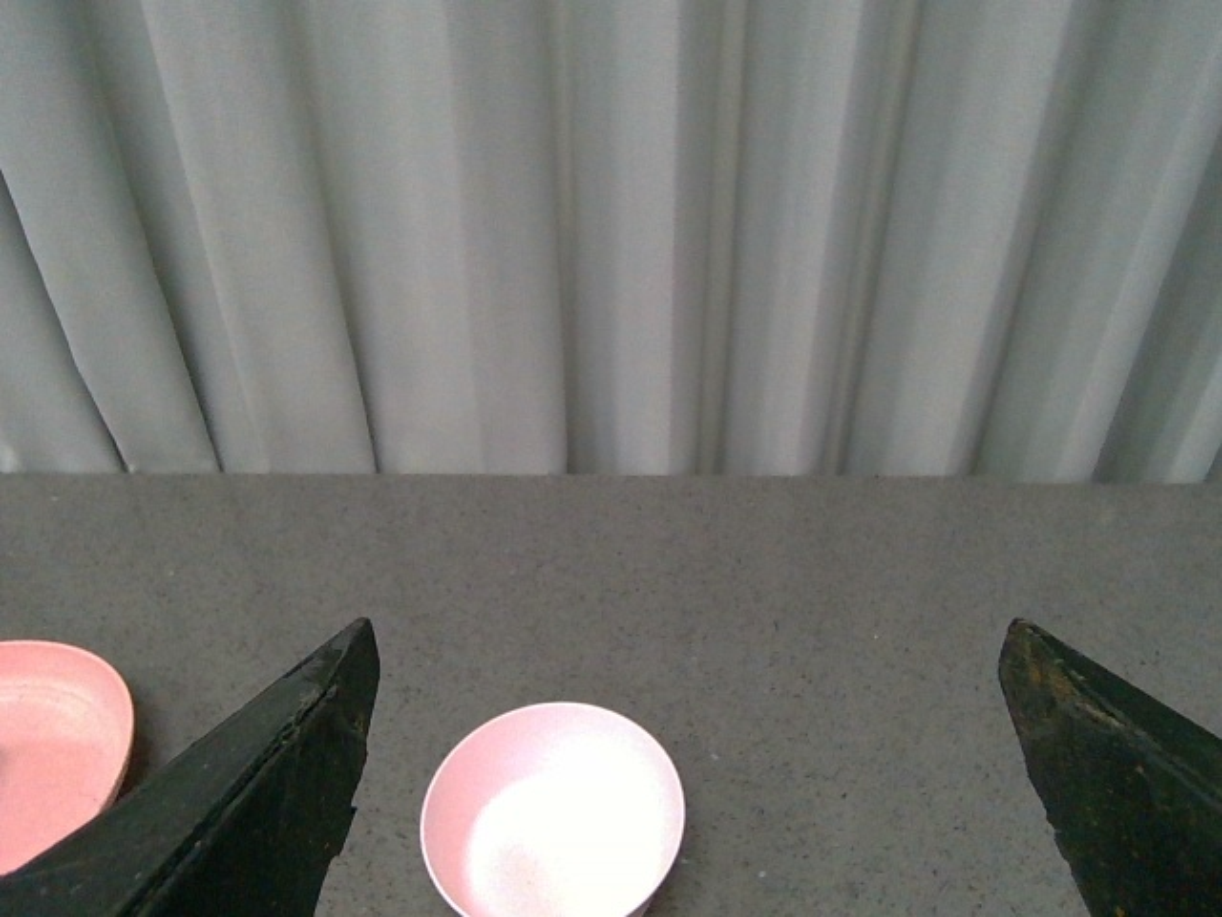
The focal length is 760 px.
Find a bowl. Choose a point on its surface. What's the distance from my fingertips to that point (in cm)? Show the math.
Where the fingertips would meet: at (671, 638), depth: about 10.0 cm
Bowl: at (554, 807), depth: about 40.0 cm
Ahead = object depth - fingertip depth = 40.0 - 10.0 = 30.0 cm
Right of the fingertips: about -3.8 cm
Down from the fingertips: about 15.6 cm
Distance = sqrt(ahead^2 + right^2 + down^2) = sqrt(30.0^2 + (-3.8)^2 + 15.6^2) = 34.0 cm
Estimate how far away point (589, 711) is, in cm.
40.2
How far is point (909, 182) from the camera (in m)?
0.602
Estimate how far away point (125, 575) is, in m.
0.567
